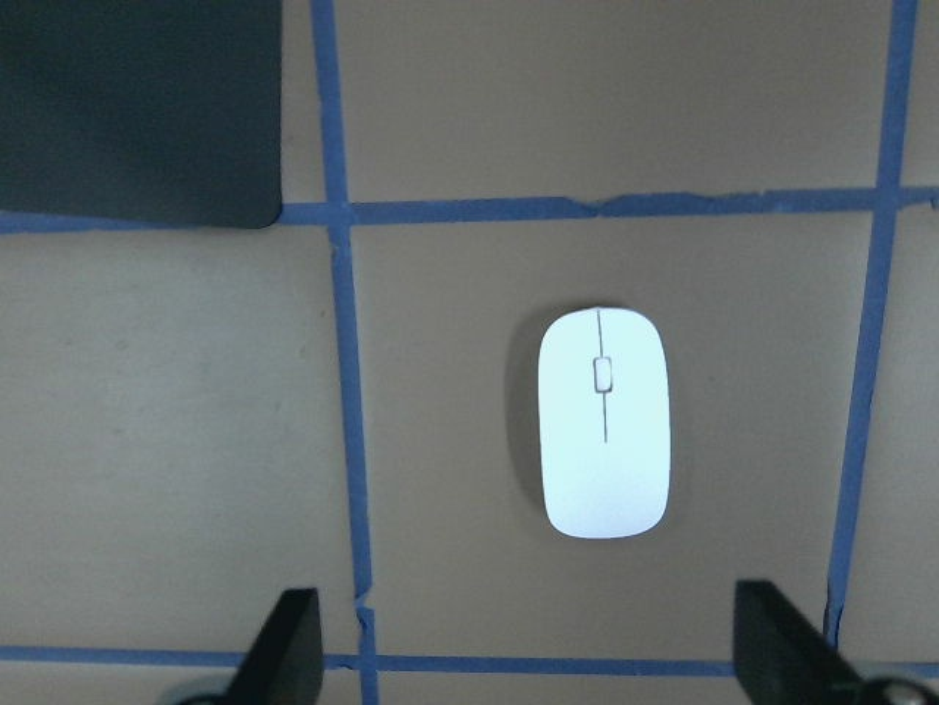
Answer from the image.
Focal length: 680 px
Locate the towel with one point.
Not in view.
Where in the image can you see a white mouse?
(602, 423)
